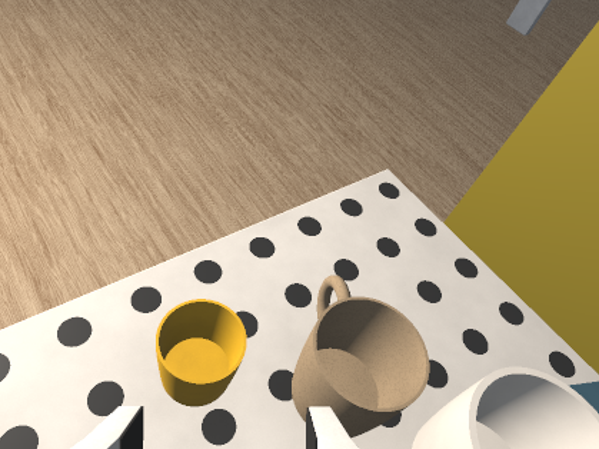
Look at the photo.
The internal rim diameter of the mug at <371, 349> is 2.8 in.
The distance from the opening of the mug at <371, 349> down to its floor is 2.8 in.
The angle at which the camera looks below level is 48 deg.
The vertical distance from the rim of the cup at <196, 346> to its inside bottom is 2.0 in.
